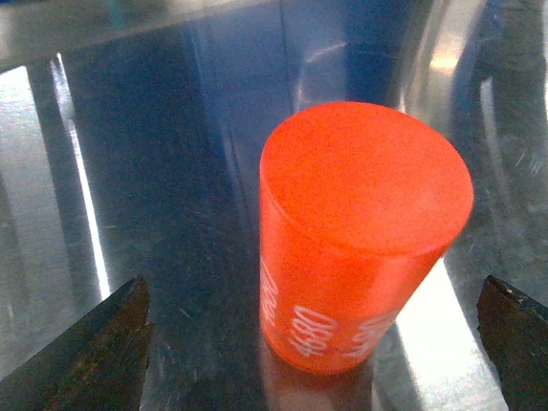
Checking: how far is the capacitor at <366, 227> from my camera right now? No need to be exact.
around 7 cm
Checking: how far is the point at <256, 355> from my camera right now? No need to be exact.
around 14 cm
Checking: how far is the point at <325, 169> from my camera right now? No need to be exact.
around 8 cm
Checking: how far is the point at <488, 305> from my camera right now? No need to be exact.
around 9 cm
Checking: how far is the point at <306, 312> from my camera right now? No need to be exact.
around 10 cm
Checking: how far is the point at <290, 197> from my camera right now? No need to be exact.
around 8 cm
